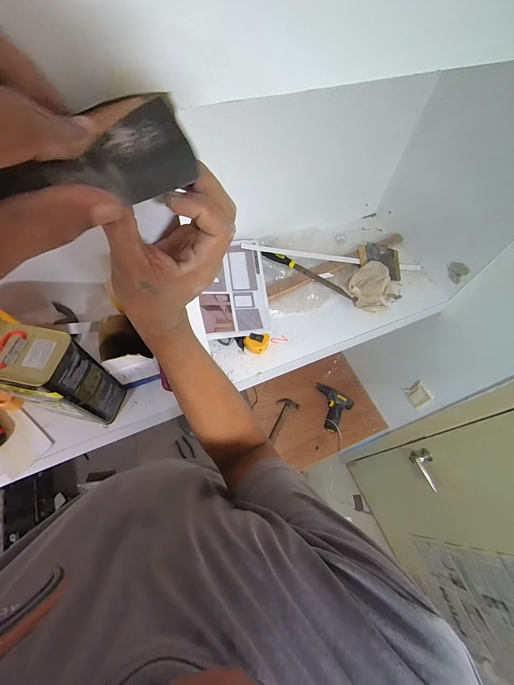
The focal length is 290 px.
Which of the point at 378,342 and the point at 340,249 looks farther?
the point at 378,342

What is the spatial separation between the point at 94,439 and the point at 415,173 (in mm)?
1133

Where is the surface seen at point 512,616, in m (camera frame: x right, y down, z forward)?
(0.921, 0.991, 1.037)

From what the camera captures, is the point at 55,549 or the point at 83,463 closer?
the point at 55,549

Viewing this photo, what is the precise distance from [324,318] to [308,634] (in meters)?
0.653

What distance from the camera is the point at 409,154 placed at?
2.837ft

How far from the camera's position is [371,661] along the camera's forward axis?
0.164m

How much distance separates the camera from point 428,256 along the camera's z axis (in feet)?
2.679

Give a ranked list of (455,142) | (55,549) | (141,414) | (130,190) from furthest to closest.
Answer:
(455,142)
(141,414)
(55,549)
(130,190)

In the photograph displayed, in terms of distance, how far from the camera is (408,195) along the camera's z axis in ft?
2.896

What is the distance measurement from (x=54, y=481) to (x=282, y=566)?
136.6 centimetres

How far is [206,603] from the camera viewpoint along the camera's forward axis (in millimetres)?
184

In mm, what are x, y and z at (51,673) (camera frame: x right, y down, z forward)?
(-107, 172, 149)

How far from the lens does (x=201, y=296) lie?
724 millimetres

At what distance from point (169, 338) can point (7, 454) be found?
58.1 centimetres

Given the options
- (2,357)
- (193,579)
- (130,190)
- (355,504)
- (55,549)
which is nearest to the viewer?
(130,190)

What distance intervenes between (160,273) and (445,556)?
169.5 centimetres

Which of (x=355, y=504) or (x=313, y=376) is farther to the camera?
(x=355, y=504)

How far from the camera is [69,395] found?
46.8 cm

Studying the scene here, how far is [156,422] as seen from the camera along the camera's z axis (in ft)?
2.253

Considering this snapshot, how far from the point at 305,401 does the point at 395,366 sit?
0.457 m

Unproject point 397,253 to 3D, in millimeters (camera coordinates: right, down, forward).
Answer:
(414, -261, 843)

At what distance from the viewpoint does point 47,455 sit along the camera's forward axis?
59.6 cm
